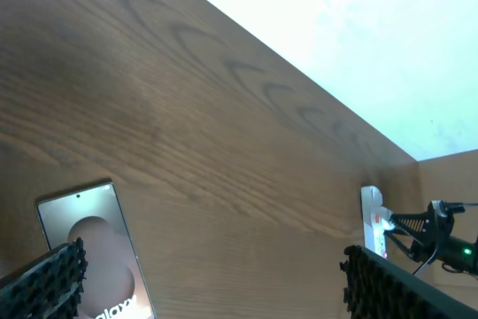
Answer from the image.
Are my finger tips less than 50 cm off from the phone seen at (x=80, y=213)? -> Yes
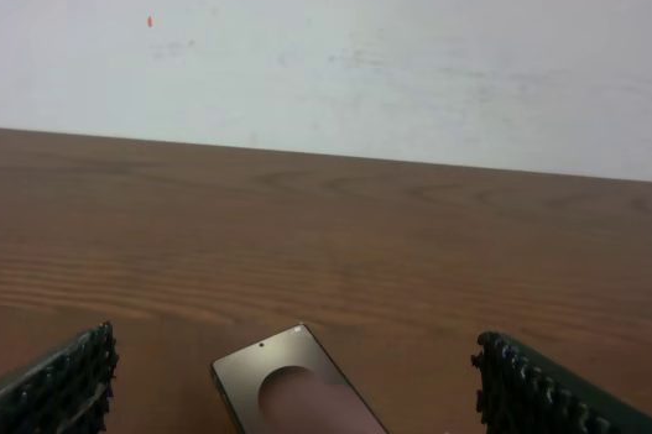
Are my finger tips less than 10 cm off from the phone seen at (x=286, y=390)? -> No
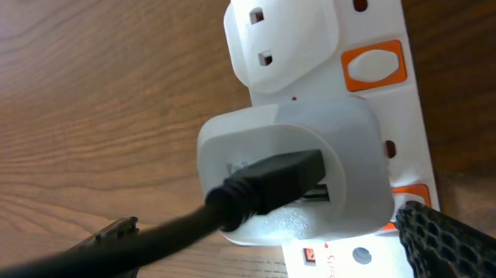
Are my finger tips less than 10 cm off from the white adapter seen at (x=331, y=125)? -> Yes
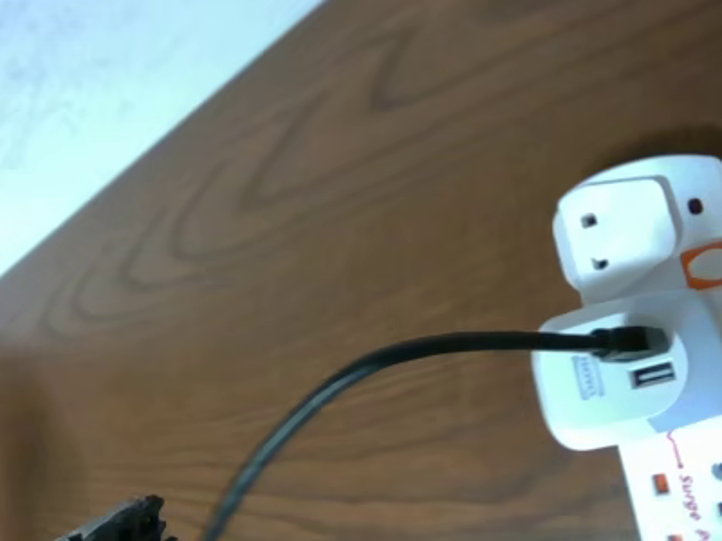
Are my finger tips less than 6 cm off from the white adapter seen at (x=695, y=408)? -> No
